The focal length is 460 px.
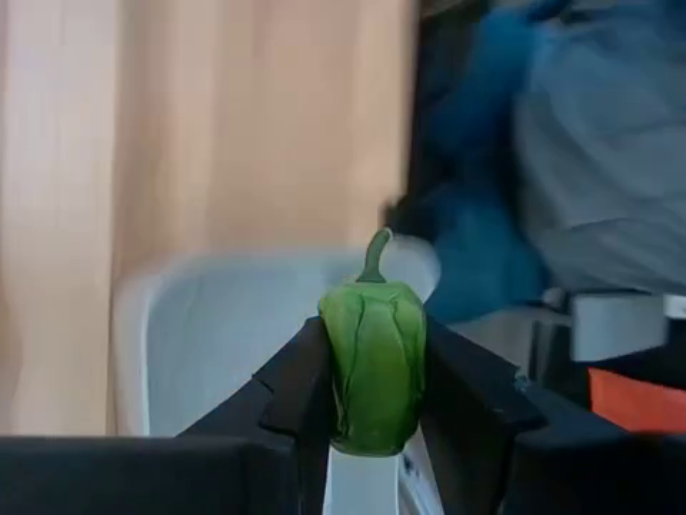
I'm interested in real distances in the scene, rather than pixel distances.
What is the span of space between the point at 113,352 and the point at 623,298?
2.207 ft

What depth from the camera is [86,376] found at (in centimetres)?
20.4

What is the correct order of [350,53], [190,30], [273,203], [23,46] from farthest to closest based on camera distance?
[350,53]
[273,203]
[190,30]
[23,46]

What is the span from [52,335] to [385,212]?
8.14 inches

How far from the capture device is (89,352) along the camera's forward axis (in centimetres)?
20.4

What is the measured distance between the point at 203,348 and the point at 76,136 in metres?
0.116

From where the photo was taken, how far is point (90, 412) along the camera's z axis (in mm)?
205

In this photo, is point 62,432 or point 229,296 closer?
point 62,432

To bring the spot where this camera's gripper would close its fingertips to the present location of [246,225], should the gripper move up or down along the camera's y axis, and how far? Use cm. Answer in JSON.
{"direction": "up", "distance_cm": 3.8}

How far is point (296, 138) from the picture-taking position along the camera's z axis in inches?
10.58

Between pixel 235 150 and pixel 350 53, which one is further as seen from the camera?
pixel 350 53

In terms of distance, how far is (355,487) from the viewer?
0.268 metres

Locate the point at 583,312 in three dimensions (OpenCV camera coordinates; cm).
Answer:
(32.9, 7.5, 64.4)

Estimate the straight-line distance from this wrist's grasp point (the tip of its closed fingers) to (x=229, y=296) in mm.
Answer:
150

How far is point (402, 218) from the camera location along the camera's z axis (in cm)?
32.3

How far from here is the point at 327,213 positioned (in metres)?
0.286

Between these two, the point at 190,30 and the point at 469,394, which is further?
the point at 190,30

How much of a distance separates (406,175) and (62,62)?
0.214 m

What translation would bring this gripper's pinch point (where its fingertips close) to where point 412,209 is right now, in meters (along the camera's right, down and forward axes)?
(0.043, -0.054, 0.222)

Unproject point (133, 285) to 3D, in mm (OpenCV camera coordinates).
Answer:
(-99, 13, 215)

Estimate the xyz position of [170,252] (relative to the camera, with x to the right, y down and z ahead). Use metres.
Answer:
(-0.085, -0.002, 0.226)

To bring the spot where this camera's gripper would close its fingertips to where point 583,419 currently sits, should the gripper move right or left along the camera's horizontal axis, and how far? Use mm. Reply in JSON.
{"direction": "right", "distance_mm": 26}

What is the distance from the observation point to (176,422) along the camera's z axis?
0.228m

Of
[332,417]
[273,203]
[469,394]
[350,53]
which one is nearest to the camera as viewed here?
[469,394]

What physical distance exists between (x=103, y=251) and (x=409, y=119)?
21.7 centimetres

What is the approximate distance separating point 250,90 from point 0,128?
0.387 ft

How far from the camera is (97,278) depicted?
0.673ft
